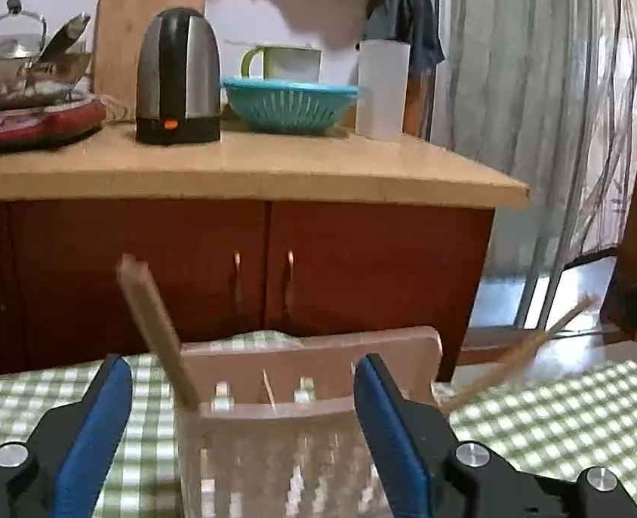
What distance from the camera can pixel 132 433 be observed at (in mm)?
386

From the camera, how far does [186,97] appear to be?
2.239 feet

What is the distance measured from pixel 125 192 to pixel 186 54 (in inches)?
10.17

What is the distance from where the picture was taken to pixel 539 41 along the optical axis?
147.4 cm

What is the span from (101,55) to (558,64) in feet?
5.128

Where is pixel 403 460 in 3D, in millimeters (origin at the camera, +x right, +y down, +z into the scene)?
(18, 40, 86)

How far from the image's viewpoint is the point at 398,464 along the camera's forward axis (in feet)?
0.287

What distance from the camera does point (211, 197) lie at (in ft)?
1.909

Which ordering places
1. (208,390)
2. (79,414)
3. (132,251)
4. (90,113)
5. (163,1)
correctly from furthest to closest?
(163,1) > (90,113) > (132,251) > (208,390) > (79,414)

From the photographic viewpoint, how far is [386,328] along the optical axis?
0.750 metres

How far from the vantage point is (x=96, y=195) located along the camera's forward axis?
1.788 feet

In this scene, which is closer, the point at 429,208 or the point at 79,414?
the point at 79,414

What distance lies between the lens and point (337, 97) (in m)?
0.864

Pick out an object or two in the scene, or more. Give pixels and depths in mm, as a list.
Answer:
- utensil basket (279, 478): 268 mm

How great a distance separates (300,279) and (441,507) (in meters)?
0.606

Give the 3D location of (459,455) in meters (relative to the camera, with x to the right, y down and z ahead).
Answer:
(0.028, 0.037, 0.081)

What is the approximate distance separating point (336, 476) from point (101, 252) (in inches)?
18.21

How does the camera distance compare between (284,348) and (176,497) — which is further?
(176,497)
